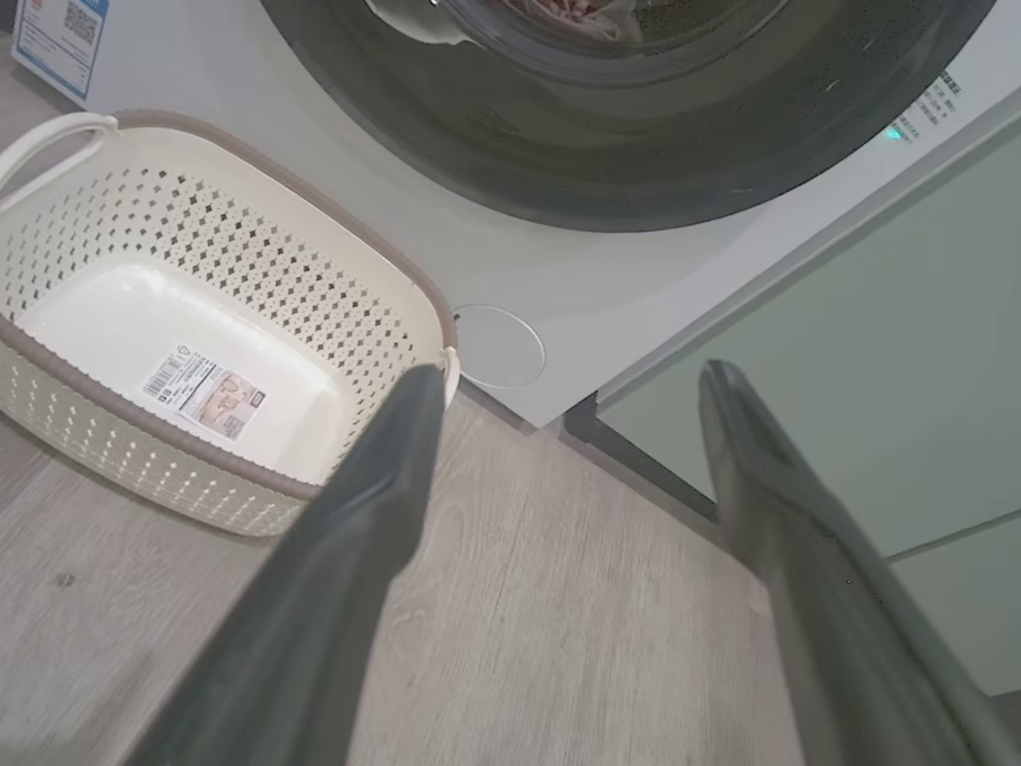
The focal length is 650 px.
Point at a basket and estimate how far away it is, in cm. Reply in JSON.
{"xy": [204, 324], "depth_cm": 57.6}
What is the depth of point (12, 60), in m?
0.586
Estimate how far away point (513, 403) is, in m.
0.727
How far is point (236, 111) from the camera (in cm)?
54.7
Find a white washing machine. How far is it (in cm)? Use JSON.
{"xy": [611, 62], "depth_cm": 48.8}
